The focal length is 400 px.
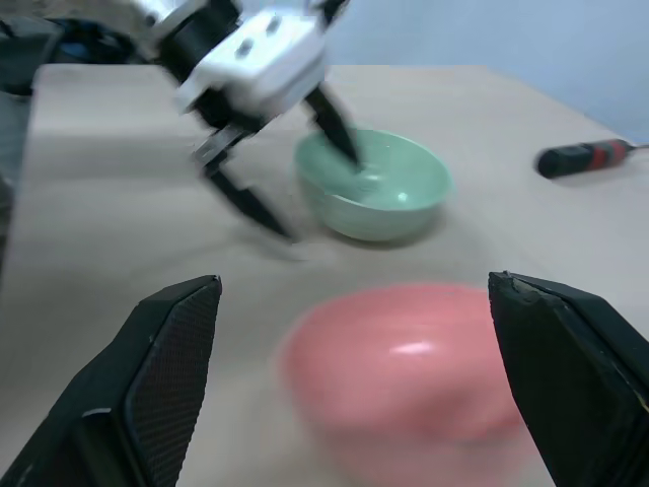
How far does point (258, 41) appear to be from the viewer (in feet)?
0.63

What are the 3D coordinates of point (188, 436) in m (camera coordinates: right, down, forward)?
(-0.026, 0.038, 0.078)

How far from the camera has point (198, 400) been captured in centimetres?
8.4

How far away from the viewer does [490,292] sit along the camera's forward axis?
10.3cm

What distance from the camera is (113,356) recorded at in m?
0.06

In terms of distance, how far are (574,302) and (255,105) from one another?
0.548 ft

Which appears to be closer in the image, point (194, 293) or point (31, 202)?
point (194, 293)

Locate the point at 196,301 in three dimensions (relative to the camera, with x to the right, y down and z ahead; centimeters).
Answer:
(-2.6, 1.2, 8.5)

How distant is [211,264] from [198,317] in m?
0.21

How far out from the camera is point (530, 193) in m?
0.44

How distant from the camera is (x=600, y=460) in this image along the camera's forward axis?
0.06m

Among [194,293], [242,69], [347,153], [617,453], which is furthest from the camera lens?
[347,153]

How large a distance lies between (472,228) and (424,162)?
0.08 meters

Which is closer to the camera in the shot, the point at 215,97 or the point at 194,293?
the point at 194,293

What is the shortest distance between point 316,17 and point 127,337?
176mm

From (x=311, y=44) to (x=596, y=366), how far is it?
17.8 centimetres

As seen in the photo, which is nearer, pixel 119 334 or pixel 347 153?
pixel 119 334

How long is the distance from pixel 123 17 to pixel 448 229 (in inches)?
11.64

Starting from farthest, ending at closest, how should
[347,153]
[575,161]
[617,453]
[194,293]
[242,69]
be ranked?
[575,161] → [347,153] → [242,69] → [194,293] → [617,453]

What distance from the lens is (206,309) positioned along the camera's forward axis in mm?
92

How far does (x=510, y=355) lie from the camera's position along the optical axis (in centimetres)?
8.9

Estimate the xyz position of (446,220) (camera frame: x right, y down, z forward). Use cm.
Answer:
(12.0, -2.1, 37.6)

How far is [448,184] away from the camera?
33.9 centimetres
